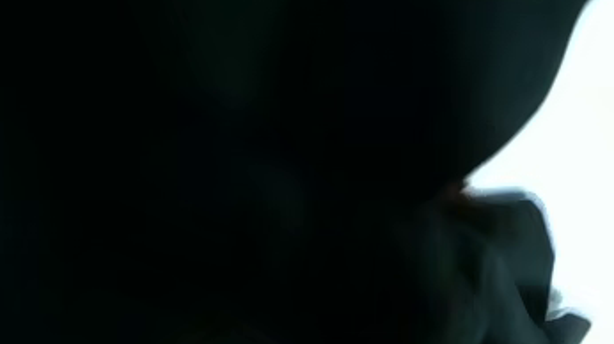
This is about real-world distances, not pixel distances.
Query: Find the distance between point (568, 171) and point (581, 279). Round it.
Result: approx. 5 centimeters
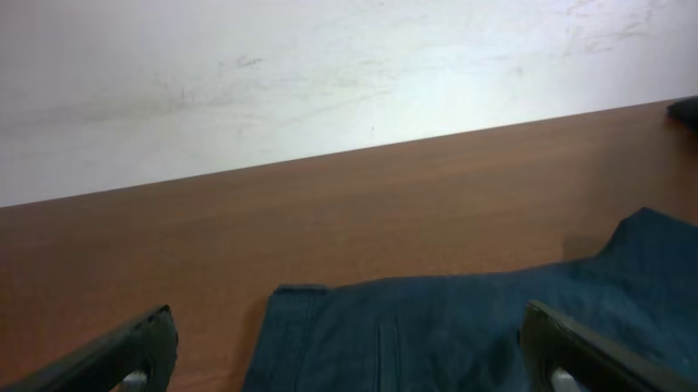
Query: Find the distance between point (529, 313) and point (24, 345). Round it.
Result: approx. 43 centimeters
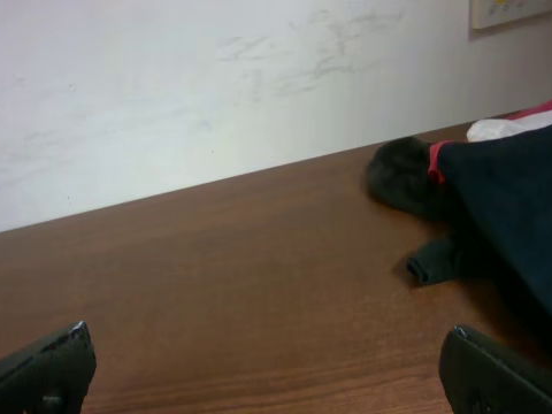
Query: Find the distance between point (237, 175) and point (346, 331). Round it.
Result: approx. 38 centimeters
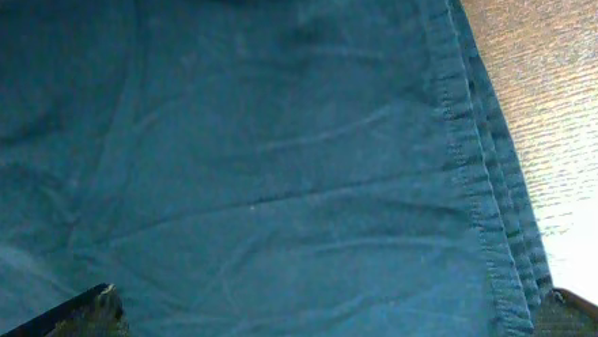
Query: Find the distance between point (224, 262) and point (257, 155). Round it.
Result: approx. 7 centimeters
